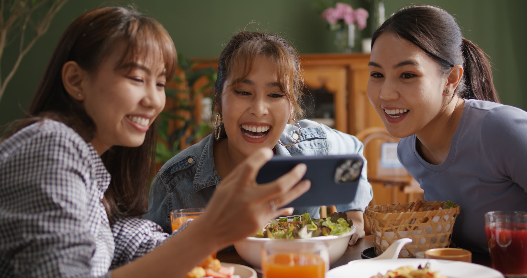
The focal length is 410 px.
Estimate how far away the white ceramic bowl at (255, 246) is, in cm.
96.5
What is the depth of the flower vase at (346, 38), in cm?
413.7
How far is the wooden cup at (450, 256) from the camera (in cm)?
91.5
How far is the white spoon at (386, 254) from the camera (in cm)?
92.0
